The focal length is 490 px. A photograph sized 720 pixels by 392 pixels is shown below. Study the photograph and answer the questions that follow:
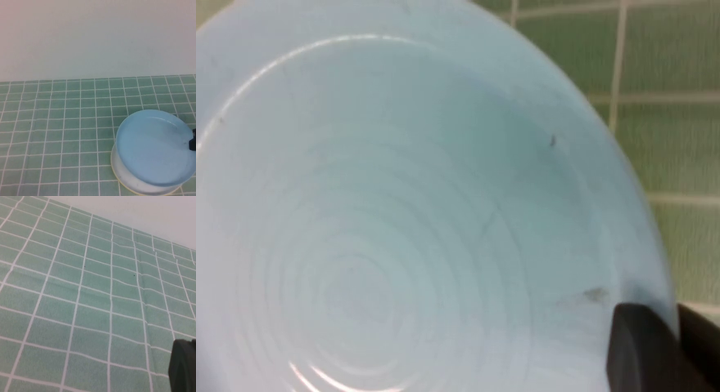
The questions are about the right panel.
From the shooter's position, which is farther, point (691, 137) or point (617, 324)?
point (691, 137)

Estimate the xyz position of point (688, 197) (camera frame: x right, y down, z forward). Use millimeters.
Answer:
(95, -1, 201)

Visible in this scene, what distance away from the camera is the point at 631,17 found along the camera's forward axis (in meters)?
0.214

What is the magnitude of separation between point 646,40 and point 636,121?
34 millimetres

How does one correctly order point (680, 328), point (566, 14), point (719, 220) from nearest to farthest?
point (680, 328), point (719, 220), point (566, 14)

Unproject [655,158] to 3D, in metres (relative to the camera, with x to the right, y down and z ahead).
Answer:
(0.084, -0.018, 0.207)

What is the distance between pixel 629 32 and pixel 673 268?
4.00 inches

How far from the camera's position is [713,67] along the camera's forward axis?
198 millimetres

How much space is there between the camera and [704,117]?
0.654ft

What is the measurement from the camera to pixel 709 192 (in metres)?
0.197

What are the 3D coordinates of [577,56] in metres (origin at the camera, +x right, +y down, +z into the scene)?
(0.057, -0.066, 0.224)

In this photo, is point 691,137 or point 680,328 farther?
point 691,137

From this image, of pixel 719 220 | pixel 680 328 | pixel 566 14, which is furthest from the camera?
pixel 566 14

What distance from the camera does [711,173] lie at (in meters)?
0.197

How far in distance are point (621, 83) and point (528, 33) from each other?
1.99 inches

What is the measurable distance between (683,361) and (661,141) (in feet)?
0.456

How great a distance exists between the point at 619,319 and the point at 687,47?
143mm

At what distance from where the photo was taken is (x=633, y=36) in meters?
0.213

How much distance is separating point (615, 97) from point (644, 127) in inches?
0.72

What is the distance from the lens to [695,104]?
0.201m

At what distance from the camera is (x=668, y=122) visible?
0.205m

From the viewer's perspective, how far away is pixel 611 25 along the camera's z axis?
0.217 meters
